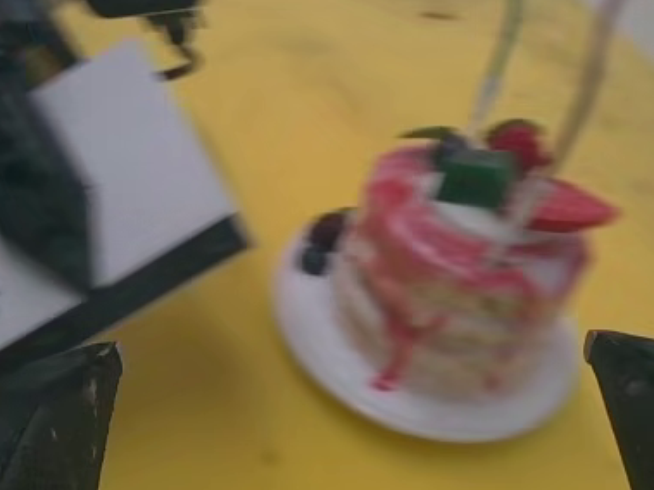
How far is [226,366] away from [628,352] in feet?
0.556

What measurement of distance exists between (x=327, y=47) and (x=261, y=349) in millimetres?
254

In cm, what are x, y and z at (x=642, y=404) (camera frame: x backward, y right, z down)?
(-8.8, 4.1, 2.1)

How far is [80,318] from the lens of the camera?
0.171 meters

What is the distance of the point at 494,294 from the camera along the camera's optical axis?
20.3cm

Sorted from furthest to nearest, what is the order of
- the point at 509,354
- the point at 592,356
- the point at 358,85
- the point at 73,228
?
1. the point at 358,85
2. the point at 509,354
3. the point at 73,228
4. the point at 592,356

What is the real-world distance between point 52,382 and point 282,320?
0.173 metres

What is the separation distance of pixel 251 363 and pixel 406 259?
7.3 centimetres

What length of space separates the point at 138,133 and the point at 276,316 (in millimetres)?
104

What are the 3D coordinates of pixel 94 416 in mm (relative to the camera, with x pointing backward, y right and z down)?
(-88, -31, 23)

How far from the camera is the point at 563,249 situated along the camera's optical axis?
21.2 cm

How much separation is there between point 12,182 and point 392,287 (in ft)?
0.376

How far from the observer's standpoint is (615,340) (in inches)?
3.83

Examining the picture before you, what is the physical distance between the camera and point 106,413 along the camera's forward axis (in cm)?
9.4

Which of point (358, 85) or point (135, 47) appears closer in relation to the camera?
point (135, 47)

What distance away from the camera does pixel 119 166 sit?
0.181 meters

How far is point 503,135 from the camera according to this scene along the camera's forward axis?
225 millimetres

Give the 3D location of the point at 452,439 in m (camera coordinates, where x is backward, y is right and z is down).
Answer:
(-0.226, 0.042, 0.066)

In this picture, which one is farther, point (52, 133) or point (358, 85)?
point (358, 85)

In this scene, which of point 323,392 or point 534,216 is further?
point 323,392

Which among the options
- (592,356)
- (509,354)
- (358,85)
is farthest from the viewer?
(358,85)

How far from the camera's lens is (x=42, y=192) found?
0.173 meters

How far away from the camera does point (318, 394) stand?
23.9cm
